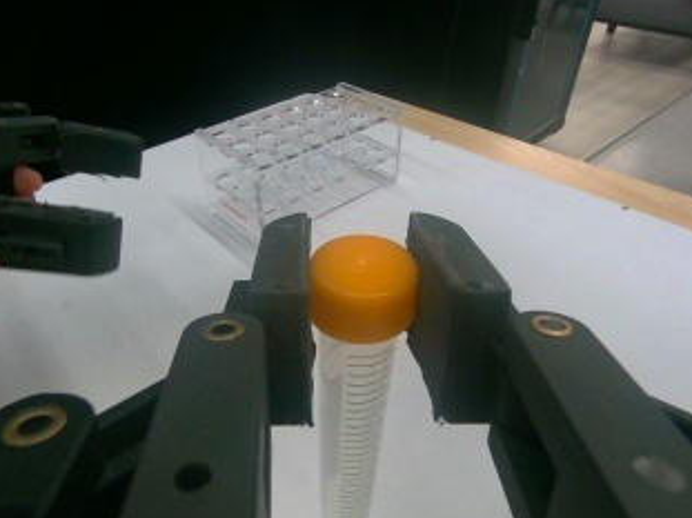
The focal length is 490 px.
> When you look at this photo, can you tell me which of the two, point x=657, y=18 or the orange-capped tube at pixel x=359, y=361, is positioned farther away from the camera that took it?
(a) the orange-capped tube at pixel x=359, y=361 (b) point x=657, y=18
(b)
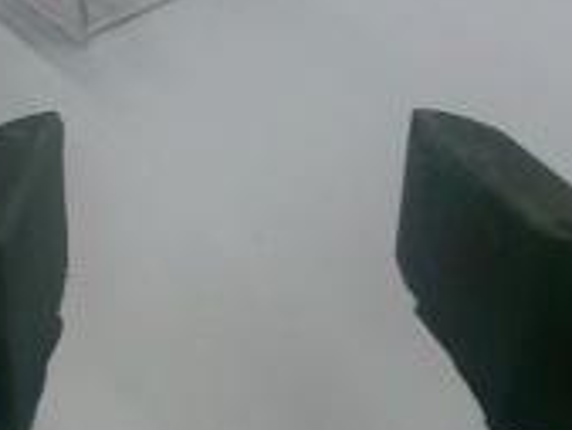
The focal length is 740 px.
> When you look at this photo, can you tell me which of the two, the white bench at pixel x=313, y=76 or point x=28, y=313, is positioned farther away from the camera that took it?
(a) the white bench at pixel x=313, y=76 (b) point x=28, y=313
(a)
